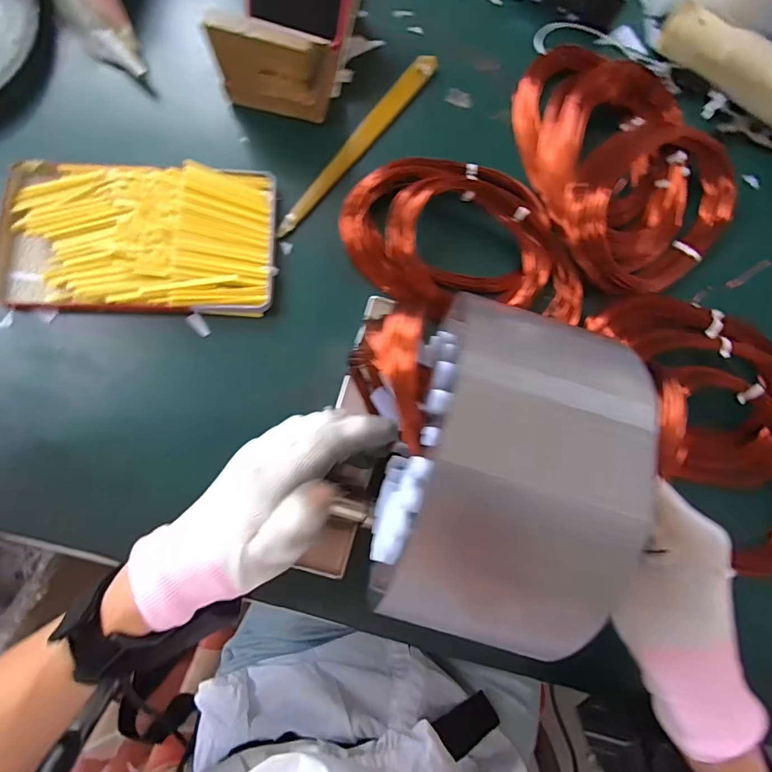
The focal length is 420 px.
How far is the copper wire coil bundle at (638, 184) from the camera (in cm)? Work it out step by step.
Endpoints: (555, 48), (685, 275)
True span ≈ 22.1 cm
Span in pixels = √((685 − 555)² + (275 − 48)²) = 262 px
Distance = focal length × true span / span in pixels = 420 × 22.1 / 262 = 35.4 cm
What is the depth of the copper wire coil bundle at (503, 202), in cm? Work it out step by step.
Endpoints: (338, 232), (563, 245)
True span ≈ 18.1 cm
Span in pixels = √((563 − 338)² + (245 − 232)²) = 225 px
Distance = focal length × true span / span in pixels = 420 × 18.1 / 225 = 33.8 cm
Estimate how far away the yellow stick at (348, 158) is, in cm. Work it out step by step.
Endpoints: (435, 55), (277, 236)
True span ≈ 20.5 cm
Span in pixels = √((435 − 277)² + (236 − 55)²) = 240 px
Distance = focal length × true span / span in pixels = 420 × 20.5 / 240 = 35.9 cm
